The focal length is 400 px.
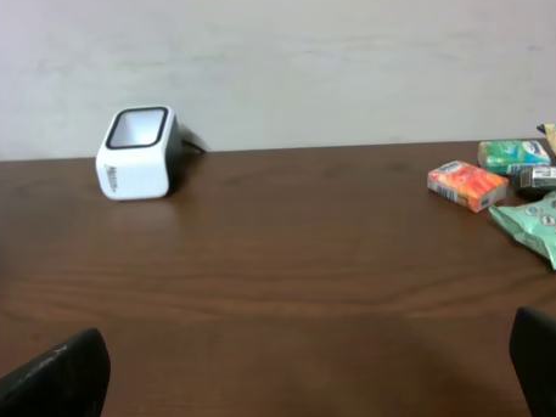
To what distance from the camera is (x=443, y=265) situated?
35.7 cm

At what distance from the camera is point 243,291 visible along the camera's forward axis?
35.5 cm

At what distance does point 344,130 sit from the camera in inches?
23.22

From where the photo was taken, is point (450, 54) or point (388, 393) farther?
point (450, 54)

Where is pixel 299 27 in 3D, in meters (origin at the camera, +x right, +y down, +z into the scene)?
(0.030, -0.241, 0.522)

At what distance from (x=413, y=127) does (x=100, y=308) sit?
0.468 metres

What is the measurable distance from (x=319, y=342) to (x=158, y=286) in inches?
6.38

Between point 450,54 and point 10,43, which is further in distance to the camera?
point 10,43

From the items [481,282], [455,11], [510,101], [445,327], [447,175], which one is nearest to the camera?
[445,327]

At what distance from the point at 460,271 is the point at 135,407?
0.283 m

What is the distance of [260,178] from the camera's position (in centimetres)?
54.1

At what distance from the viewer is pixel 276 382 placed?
0.274 m

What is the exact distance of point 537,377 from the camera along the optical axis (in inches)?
3.14

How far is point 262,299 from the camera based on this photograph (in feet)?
1.128

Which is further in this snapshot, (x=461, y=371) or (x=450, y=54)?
(x=450, y=54)

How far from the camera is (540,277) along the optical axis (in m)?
0.332

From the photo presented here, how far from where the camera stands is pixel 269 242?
0.413 m

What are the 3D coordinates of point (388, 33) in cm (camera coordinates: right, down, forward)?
(14.7, -23.1, 51.4)

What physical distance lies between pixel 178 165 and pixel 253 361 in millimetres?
356

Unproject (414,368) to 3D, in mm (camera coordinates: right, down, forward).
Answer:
(95, 112, 270)

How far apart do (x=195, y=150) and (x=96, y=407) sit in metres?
0.568

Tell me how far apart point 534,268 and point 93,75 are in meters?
0.611

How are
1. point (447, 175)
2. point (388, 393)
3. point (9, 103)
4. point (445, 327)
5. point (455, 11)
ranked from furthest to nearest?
point (9, 103), point (455, 11), point (447, 175), point (445, 327), point (388, 393)
